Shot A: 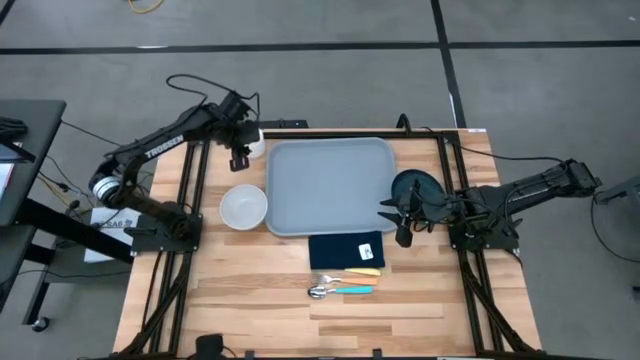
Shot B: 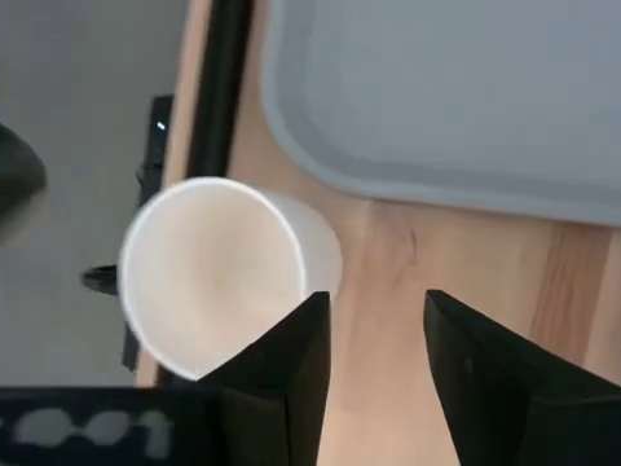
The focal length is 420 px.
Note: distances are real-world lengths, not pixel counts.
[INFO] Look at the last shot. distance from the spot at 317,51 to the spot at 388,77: 44 mm
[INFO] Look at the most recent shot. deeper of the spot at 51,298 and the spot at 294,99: the spot at 51,298
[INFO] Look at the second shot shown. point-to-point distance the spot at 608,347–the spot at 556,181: 91 mm
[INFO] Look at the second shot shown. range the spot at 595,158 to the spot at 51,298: 1516 mm
